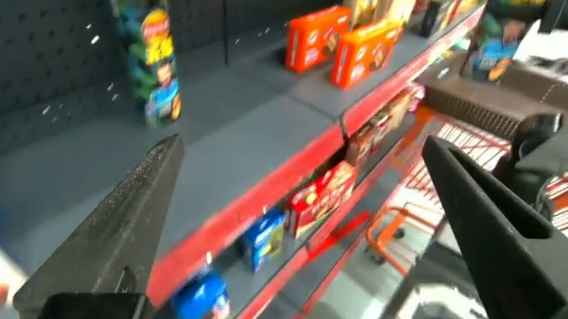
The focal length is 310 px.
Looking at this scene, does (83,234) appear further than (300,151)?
No

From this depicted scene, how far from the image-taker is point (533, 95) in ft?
3.11

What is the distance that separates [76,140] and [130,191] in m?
0.39

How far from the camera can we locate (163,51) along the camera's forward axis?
36.3 cm

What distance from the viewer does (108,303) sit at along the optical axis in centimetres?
6.1

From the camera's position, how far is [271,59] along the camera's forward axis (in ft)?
2.05

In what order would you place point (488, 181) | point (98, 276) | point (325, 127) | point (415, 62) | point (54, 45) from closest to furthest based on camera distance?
point (98, 276), point (488, 181), point (54, 45), point (325, 127), point (415, 62)

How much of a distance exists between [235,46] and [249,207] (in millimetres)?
373

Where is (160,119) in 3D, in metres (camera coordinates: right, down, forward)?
(-0.170, -0.056, 0.426)

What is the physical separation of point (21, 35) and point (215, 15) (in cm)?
28.9

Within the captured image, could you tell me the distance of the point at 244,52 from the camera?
2.069 feet

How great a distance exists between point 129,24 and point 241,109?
20.9cm

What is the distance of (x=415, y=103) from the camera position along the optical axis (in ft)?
2.83

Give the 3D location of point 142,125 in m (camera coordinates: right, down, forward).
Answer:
(-0.203, -0.048, 0.443)

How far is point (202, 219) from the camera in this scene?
0.35 meters

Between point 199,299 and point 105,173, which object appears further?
point 199,299

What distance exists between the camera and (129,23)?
1.064ft

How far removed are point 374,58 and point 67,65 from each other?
0.52 metres

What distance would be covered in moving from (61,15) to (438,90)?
2.625 ft

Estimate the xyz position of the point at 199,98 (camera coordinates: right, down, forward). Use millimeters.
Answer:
(-137, -100, 505)

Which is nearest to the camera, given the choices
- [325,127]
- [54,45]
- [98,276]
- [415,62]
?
[98,276]

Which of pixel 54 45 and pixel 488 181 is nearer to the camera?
pixel 488 181

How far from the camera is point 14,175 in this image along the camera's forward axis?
0.35 meters
